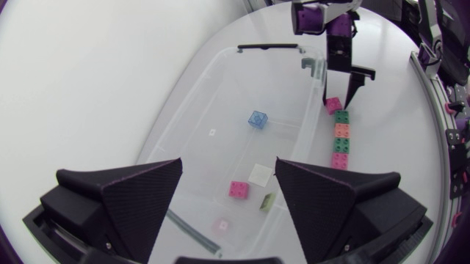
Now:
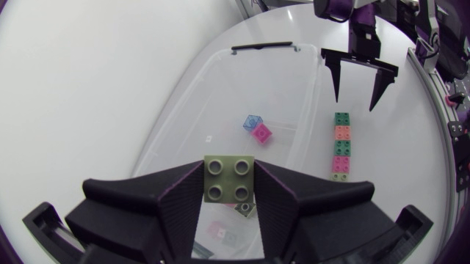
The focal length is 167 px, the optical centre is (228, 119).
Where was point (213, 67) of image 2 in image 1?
[219, 65]
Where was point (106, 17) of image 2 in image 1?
[110, 12]
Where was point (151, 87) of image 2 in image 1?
[155, 81]
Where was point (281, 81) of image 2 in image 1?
[285, 79]
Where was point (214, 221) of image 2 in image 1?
[217, 212]
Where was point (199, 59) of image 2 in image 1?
[203, 53]
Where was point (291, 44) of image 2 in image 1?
[296, 46]
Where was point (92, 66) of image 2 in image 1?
[97, 61]
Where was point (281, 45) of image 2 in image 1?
[287, 47]
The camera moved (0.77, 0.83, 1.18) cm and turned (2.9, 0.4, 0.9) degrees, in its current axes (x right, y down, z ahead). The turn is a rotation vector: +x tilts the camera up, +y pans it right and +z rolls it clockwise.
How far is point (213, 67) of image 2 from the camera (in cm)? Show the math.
In image 1: (219, 65)
Lens distortion: small
Corrected for the turn = (219, 65) rotated by (-2.9, -0.4, -0.9) degrees = (217, 74)
Shift in y = 74 - 67 = 7 px, too small to triangulate
Estimated depth ≈ 28.7 cm
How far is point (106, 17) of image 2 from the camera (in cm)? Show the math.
In image 1: (110, 12)
Lens distortion: too large to triangulate
Estimated depth ≈ 36.3 cm
